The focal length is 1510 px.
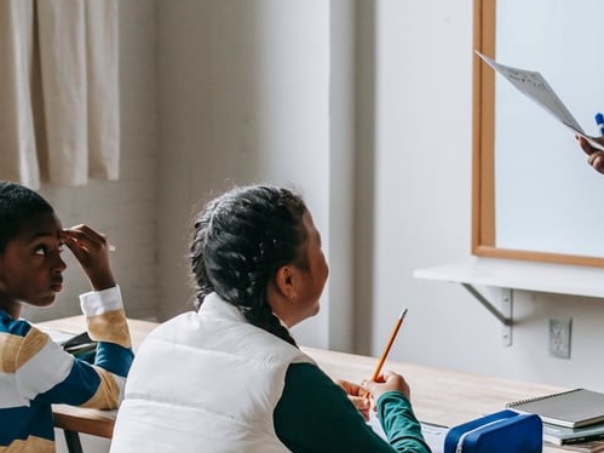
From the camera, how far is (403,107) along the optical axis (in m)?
4.30

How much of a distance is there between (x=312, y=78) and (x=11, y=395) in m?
2.07

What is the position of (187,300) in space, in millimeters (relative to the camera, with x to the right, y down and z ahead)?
(-354, 229, 4731)

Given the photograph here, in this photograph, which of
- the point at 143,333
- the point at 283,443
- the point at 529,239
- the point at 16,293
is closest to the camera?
the point at 283,443

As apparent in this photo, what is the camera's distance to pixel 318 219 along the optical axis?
4.41 metres

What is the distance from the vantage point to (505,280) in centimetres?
395

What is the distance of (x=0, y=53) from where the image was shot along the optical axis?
415 centimetres

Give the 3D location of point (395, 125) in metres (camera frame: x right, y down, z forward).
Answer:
(0.27, -0.29, 4.33)

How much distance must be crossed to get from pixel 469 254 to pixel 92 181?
117cm

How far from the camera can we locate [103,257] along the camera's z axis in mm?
2806

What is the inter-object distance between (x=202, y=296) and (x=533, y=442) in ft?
1.83

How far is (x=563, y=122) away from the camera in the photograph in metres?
3.69

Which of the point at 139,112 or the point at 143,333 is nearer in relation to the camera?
the point at 143,333

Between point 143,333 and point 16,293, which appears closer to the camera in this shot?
point 16,293

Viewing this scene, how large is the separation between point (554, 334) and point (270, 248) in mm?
2145

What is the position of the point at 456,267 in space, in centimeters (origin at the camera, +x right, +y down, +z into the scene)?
(43, 11, 415)

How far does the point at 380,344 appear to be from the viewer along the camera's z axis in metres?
4.49

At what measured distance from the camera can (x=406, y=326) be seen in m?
4.40

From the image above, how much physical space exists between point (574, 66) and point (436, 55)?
1.54ft

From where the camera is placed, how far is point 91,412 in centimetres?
267

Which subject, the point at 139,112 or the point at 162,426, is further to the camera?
the point at 139,112

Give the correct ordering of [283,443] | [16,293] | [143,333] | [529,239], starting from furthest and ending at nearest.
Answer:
[529,239] → [143,333] → [16,293] → [283,443]

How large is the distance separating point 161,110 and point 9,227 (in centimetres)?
219
